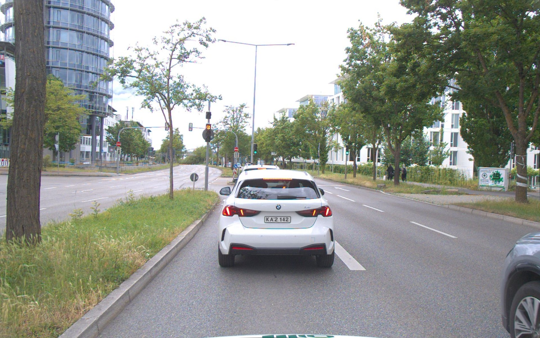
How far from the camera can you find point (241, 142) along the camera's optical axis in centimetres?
6460

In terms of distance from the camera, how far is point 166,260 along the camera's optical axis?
6.89m

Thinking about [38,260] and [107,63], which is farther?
[107,63]

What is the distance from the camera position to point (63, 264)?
5473 millimetres

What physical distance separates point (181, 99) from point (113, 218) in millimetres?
5807

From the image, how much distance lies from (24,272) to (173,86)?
10.9m

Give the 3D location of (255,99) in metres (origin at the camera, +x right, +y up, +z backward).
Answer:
(-1.65, 5.44, -38.85)

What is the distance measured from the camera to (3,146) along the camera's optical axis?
234 ft

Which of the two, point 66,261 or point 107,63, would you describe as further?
point 107,63

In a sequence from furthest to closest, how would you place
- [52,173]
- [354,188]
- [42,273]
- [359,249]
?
[52,173], [354,188], [359,249], [42,273]

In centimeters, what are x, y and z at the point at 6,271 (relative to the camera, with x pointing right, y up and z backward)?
(-289, -108, -489)

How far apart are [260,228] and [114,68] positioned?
37.2ft

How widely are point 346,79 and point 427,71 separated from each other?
1381cm

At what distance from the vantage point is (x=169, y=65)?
1564cm

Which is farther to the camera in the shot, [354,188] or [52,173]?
[52,173]

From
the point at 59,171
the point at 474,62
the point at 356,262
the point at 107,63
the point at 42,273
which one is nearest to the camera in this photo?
the point at 42,273

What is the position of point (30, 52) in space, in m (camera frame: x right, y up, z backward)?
(-3.29, 1.46, -6.13)

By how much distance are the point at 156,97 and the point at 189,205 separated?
4.38 meters

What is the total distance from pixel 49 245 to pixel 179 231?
394cm

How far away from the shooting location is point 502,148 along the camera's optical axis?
1344 inches

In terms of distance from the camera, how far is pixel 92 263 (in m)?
5.83

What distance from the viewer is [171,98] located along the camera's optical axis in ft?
45.3

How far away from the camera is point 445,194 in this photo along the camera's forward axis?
26259 millimetres
